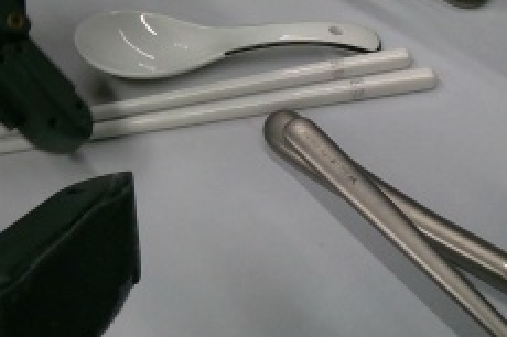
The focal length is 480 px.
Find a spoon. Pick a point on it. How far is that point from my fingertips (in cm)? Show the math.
Where the fingertips would meet: at (354, 179), depth ~ 11.2 cm
Spoon: at (137, 45), depth ~ 23.1 cm
Ahead = object depth - fingertip depth = 23.1 - 11.2 = 11.9 cm
Right of the fingertips ~ -9.5 cm
Down from the fingertips ~ -5.8 cm
Total distance = sqrt(ahead**2 + right**2 + down**2) = sqrt(11.9**2 + (-9.5)**2 + (-5.8)**2) = 16.3 cm
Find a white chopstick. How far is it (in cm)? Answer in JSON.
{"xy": [406, 80], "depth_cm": 19.8}
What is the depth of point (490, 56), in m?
0.207
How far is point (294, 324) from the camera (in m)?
0.147
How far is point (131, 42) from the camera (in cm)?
23.0
